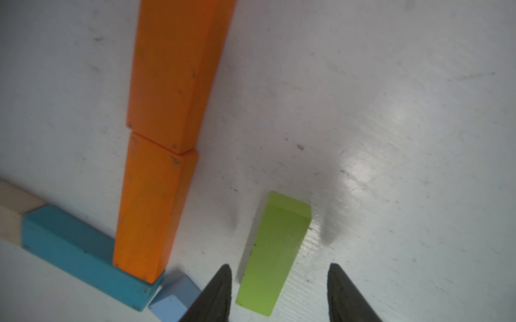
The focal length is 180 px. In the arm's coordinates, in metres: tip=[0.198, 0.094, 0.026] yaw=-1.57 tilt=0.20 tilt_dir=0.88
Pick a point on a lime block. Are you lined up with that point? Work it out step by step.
Lime block: pixel (275, 256)
Where the gripper would land: (274, 264)
Error right in the image ≈ 0.000 m
Error up in the image ≈ 0.005 m
Image right, in the arm's axes = (cos(yaw), sin(yaw)) = (cos(-1.57), sin(-1.57)) = (0.001, -1.000)
Image up, in the arm's axes = (-sin(yaw), cos(yaw)) = (1.000, 0.001)
Move = error right * image right + error up * image up = 0.000 * (0.001, -1.000) + 0.005 * (1.000, 0.001) = (0.005, 0.000) m
Goal = tip + move = (0.198, 0.094) + (0.005, 0.000) = (0.203, 0.094) m
Length of the move = sqrt(0.005^2 + 0.000^2) = 0.005 m
Lined up (within 0.02 m)? 0.005 < 0.02, so yes
